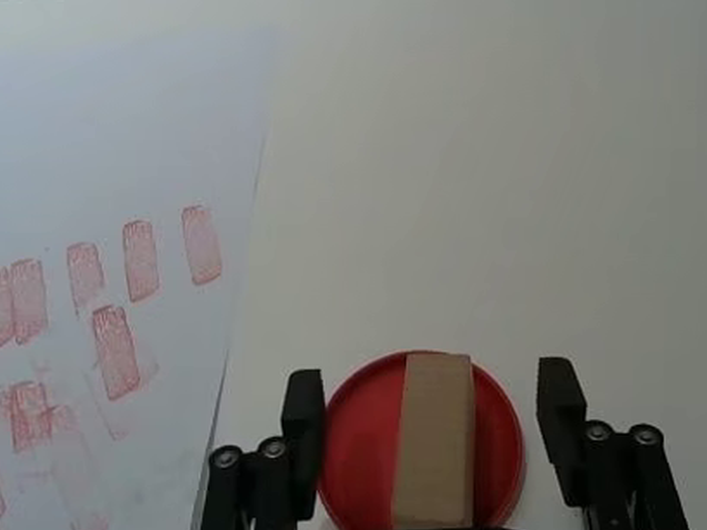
- Give me the depth of the spot at (109, 294).
- approximately 0.288 m
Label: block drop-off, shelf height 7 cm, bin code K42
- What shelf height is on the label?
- 7 cm
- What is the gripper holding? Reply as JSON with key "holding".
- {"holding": null}
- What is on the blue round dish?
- The round dish is red, not blue; a tan block is on it.
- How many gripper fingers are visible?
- Two
